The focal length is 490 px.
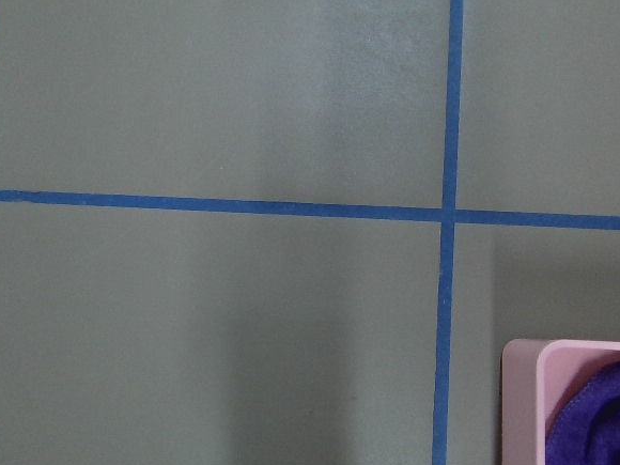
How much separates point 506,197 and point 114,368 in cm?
32.4

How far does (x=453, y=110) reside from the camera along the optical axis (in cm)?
37.6

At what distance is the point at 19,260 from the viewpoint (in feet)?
1.321

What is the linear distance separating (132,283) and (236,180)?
4.56 inches

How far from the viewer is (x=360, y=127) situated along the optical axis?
38.3 centimetres

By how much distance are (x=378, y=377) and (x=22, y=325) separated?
284mm

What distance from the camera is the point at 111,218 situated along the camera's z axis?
397 mm

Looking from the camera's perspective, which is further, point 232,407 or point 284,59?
point 284,59

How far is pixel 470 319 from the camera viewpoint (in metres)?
0.358

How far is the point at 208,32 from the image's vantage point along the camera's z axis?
40.5cm

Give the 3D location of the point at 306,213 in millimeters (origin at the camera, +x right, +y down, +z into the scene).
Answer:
(-3, -15, 380)

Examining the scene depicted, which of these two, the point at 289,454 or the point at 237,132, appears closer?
the point at 289,454

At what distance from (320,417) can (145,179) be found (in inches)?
9.02

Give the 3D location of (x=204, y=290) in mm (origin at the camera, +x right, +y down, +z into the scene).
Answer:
(-81, 45, 382)

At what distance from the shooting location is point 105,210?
399 millimetres

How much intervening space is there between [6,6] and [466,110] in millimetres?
399

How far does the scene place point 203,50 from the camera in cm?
40.4

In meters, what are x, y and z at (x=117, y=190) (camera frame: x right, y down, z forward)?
(-0.155, -0.034, 0.399)

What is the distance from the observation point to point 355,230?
0.374m

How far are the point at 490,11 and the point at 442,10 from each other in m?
0.037
